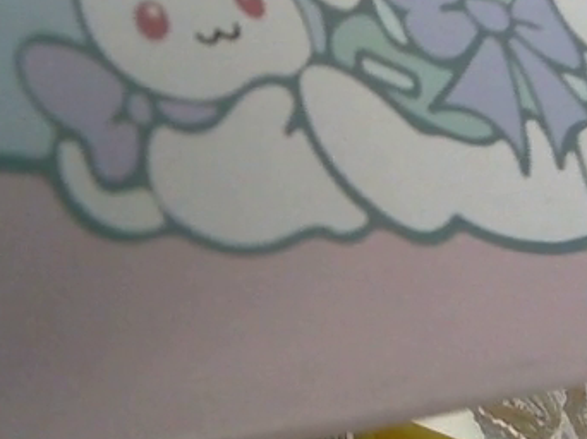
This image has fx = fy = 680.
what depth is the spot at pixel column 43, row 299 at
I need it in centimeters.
3.5
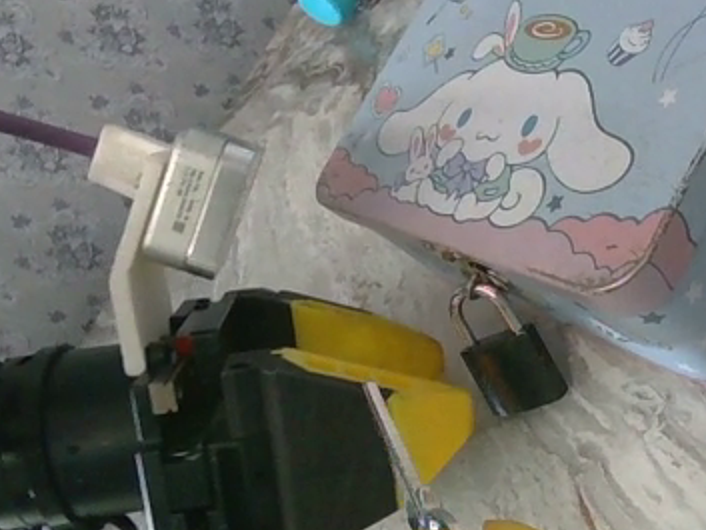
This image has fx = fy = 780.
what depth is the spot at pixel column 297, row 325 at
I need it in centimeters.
30.1
